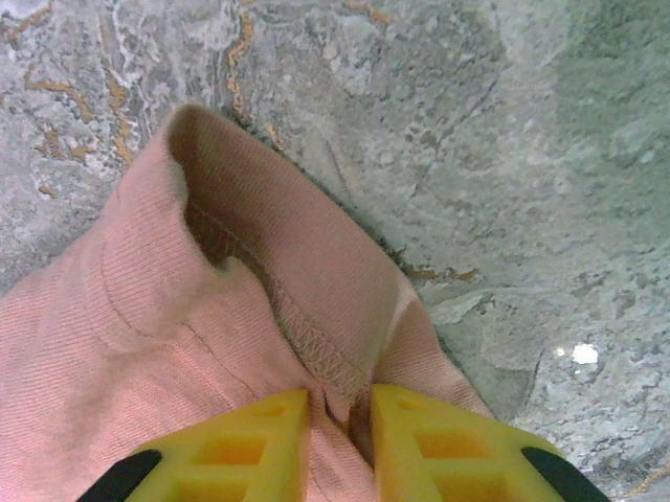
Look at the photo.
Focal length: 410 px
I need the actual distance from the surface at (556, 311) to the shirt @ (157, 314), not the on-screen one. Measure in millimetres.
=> 75 millimetres
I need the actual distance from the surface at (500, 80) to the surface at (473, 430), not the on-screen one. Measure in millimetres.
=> 60 millimetres
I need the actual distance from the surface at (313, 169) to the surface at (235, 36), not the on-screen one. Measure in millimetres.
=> 27 millimetres
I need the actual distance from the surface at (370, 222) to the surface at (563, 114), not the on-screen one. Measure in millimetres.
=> 38 millimetres
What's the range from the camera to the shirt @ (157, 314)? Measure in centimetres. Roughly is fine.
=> 7 centimetres
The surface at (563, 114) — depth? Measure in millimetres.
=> 67 millimetres
